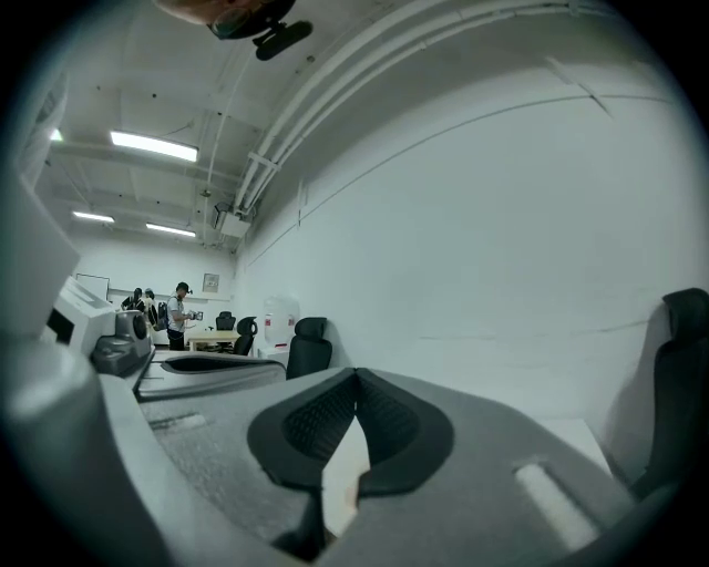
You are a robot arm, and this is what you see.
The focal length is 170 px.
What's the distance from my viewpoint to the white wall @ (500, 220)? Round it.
Approx. 0.5 m.
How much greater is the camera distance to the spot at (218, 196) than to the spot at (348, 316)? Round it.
Approx. 1.5 m.
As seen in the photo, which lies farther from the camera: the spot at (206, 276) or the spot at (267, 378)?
The spot at (206, 276).
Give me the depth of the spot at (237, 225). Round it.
Approx. 2.8 m.
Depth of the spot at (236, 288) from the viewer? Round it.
Approx. 4.0 m.
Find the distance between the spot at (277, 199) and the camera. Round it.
Approx. 2.5 m.
